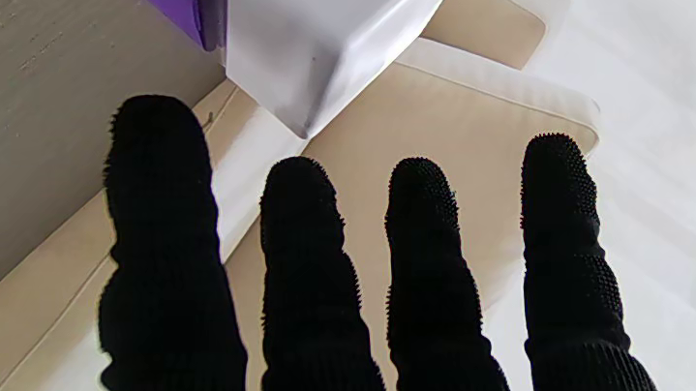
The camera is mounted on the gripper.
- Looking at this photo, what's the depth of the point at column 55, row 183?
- Around 40.0 cm.
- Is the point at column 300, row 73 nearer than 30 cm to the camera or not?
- yes
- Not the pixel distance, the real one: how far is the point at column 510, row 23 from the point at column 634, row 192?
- Roughly 19.5 cm.
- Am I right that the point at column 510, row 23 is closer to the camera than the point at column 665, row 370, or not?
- no
